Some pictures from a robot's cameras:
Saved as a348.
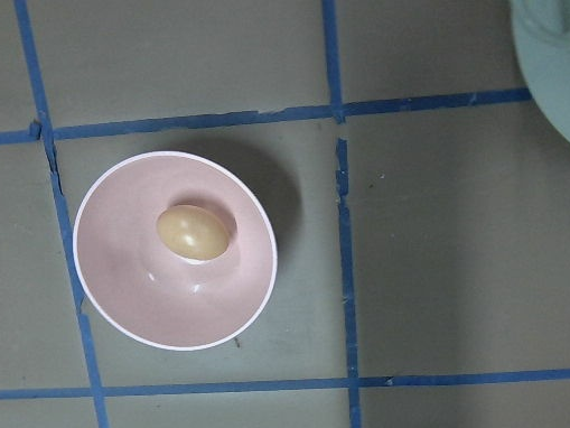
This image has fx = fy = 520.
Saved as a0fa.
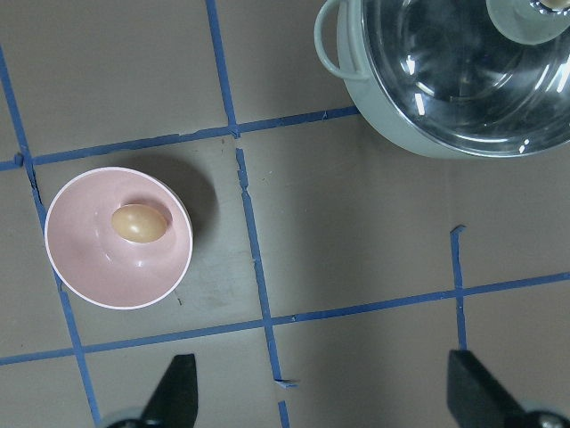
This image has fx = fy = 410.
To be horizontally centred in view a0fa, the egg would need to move right.
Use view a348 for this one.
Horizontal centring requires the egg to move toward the right.
